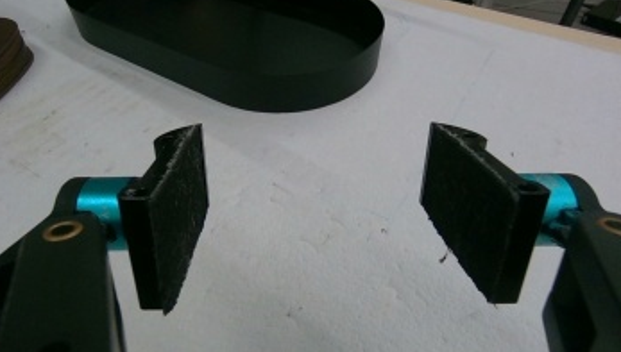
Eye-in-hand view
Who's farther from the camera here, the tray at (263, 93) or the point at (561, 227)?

The tray at (263, 93).

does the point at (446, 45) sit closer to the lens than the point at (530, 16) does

Yes.

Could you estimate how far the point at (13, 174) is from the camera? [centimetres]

~22cm.

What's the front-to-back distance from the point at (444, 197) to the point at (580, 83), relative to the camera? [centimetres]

~19cm.

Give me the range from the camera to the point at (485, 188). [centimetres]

~8cm.

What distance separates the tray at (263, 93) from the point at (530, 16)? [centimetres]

~196cm.

